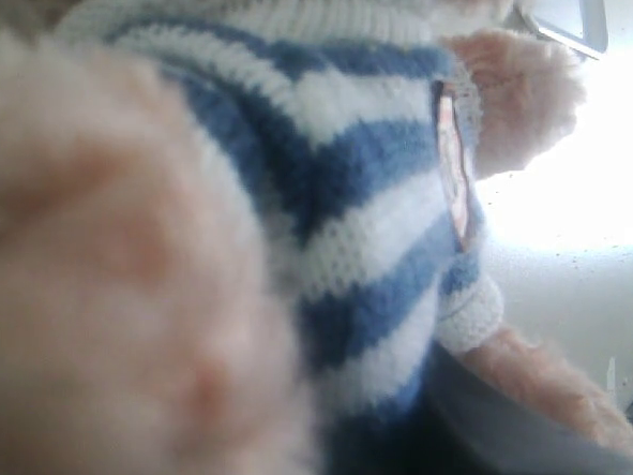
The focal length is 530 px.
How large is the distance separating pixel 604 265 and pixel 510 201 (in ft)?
0.545

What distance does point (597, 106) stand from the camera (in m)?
0.482

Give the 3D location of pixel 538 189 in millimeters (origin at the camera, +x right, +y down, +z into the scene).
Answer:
(159, -35, 381)

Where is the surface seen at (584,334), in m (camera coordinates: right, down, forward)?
(0.206, 0.074, 0.413)

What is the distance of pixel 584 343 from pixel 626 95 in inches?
11.28

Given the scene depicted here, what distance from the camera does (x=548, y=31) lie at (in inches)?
16.18

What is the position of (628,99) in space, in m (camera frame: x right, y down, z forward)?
(0.323, -0.144, 0.550)

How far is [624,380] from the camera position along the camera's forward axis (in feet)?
1.516

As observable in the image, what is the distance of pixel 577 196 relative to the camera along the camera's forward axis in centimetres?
43.1

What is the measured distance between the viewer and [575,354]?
39.9 centimetres

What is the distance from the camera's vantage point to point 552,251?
387 millimetres

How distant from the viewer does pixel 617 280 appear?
0.473m

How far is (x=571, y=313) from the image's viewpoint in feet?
1.311

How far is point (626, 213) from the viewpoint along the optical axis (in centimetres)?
50.7

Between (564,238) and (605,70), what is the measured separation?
213 millimetres
